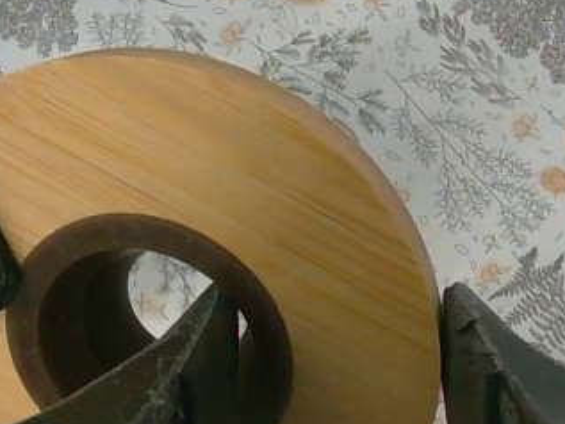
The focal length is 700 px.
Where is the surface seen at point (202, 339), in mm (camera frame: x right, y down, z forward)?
(-12, 20, 112)

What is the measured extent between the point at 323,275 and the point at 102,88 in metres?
0.052

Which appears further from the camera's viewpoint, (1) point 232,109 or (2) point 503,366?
(1) point 232,109

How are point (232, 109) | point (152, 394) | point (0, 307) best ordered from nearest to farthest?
point (152, 394)
point (232, 109)
point (0, 307)

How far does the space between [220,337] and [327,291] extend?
22 millimetres

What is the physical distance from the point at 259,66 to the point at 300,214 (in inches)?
15.61

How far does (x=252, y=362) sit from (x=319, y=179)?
41mm

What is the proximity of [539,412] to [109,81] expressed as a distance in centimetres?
9.0

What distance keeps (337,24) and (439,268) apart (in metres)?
0.194

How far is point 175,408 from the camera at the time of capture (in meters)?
0.089

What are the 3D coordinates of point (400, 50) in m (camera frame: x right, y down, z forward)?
(0.086, -0.117, 0.503)

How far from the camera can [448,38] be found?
503 millimetres

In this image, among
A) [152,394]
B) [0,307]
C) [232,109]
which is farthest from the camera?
[0,307]

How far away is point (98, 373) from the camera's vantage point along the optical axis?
0.164m

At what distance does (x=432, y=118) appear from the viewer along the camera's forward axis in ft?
1.602

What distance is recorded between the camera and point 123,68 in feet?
0.413

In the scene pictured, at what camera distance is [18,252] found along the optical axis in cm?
14.5

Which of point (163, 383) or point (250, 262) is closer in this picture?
point (163, 383)

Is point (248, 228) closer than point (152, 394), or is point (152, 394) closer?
point (152, 394)

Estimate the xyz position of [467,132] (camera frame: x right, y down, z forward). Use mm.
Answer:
(131, -56, 484)

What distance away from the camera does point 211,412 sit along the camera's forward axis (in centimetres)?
10.9

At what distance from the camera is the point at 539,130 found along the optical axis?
48.0 centimetres

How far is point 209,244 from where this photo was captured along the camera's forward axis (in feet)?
0.435
